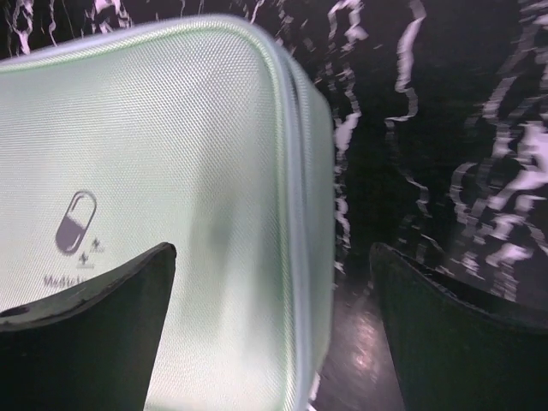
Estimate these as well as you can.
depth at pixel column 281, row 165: 16 centimetres
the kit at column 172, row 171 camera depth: 17 centimetres
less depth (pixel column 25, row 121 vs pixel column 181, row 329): Pixel column 181, row 329
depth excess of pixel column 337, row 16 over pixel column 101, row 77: 6 centimetres
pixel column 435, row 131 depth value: 23 centimetres
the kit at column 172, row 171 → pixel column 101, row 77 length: 7 centimetres
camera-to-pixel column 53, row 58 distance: 19 centimetres
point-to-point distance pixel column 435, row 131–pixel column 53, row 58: 24 centimetres
